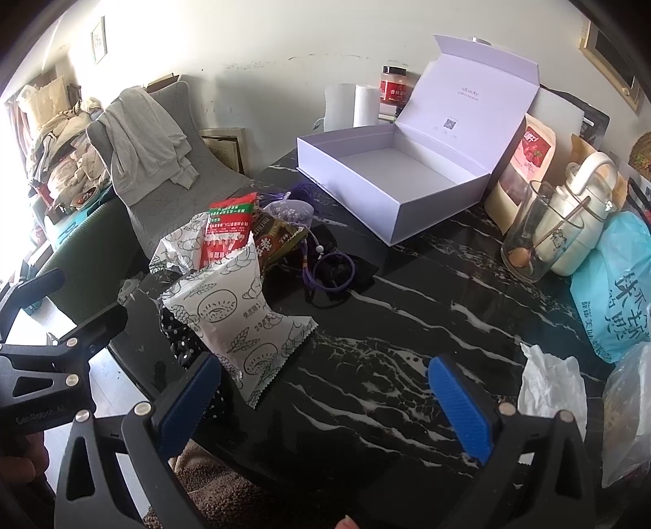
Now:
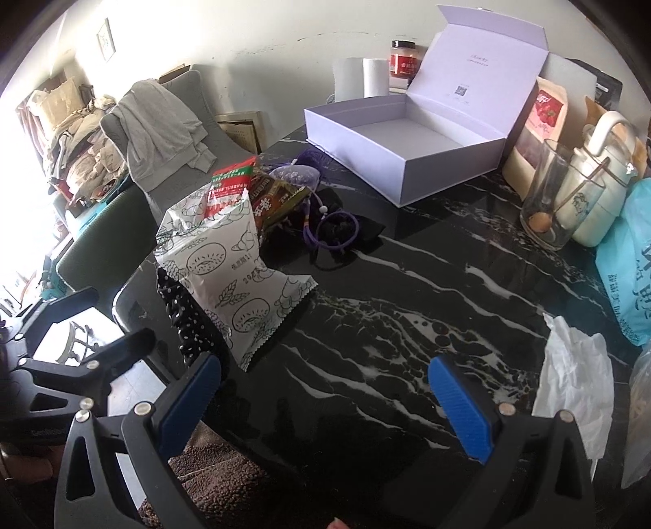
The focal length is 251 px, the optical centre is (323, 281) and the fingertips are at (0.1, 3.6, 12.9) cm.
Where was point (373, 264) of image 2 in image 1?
[367, 304]
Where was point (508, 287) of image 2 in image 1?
[489, 321]
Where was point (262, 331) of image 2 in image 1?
[268, 371]
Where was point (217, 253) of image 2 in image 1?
[227, 300]
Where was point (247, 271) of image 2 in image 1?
[258, 319]
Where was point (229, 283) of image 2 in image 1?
[241, 331]
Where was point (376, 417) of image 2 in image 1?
[377, 444]
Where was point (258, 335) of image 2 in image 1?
[264, 374]
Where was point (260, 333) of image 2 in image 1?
[266, 372]
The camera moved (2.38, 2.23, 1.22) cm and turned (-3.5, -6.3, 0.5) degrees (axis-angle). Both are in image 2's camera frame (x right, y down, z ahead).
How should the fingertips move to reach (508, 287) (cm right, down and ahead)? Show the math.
In image 1: (489, 321)
Lens distortion: too large to triangulate
Depth ≈ 18.9 cm
Right of the camera ≈ 17.4 cm
Down from the camera ≈ 0.6 cm
Offset = (right, down, depth) - fingertips = (17.4, 0.6, 18.9) - (0.1, 3.6, 12.9) = (17.3, -3.0, 6.0) cm
If I closed now, would that point be between the fingertips? no
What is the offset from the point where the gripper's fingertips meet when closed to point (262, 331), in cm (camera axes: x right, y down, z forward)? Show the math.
In image 1: (268, 371)
Lens distortion: small
Corrected for the turn = (268, 371) rotated by (3.5, 6.3, -0.5) degrees = (298, 353)
Parallax in x = 298 - 262 = 36 px
Pixels from centre = 298 - 323 = -25 px
Depth = (focal length * move right - pixels from centre * move ahead) / parallax = (251 * 2.38 - (-25) * 1.22) / 36 = (597.38 - (-30.5)) / 36 = 627.88 / 36 = 17.4 cm
Right of the camera ≈ -4.4 cm
Down from the camera ≈ 3.6 cm
Offset = (right, down, depth) - fingertips = (-4.4, 3.6, 17.4) - (0.1, 3.6, 12.9) = (-4.5, 0.0, 4.5) cm
If I closed now, would that point be between the fingertips? no
